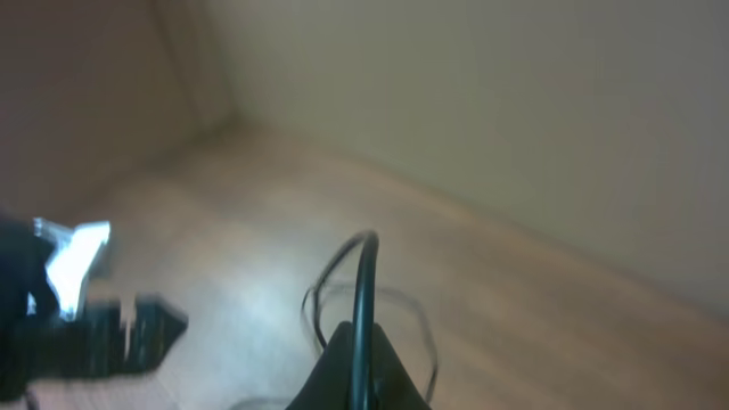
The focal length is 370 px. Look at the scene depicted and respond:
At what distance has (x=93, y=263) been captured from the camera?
1.062 feet

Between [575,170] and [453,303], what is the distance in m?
0.263

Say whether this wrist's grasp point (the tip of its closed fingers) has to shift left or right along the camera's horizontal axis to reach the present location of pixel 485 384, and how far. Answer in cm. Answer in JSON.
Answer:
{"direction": "right", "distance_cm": 16.0}

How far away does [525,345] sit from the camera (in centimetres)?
50.2

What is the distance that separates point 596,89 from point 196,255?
0.653 m

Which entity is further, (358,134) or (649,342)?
(358,134)

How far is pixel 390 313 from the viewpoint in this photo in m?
0.547

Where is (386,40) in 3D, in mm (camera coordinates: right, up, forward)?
(42, 265, 595)

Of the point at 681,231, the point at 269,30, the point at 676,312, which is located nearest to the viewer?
the point at 681,231

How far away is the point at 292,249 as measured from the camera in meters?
0.642

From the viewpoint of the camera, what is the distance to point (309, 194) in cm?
74.2

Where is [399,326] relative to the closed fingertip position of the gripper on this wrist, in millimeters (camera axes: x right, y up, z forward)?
(56, -141, 437)

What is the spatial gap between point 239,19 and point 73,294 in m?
0.666

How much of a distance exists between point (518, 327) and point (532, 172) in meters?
0.235

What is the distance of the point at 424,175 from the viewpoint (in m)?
0.724

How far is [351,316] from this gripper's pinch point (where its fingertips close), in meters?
0.471

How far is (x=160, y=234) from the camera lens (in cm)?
68.4

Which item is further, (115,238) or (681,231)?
(115,238)

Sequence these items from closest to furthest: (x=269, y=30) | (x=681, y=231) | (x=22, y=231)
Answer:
(x=22, y=231) → (x=681, y=231) → (x=269, y=30)

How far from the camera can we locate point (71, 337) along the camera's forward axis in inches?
11.36

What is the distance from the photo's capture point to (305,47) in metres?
0.710

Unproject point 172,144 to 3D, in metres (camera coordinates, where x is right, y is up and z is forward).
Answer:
(-0.447, 0.143, 0.873)

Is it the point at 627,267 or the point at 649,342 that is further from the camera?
the point at 627,267

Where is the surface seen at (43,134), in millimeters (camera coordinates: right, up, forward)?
(-586, 128, 676)

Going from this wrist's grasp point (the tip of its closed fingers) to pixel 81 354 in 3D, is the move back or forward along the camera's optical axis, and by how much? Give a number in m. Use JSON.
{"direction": "forward", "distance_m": 0.200}

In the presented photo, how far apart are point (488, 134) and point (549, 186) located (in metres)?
0.124

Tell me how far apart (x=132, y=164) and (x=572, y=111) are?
0.859 meters
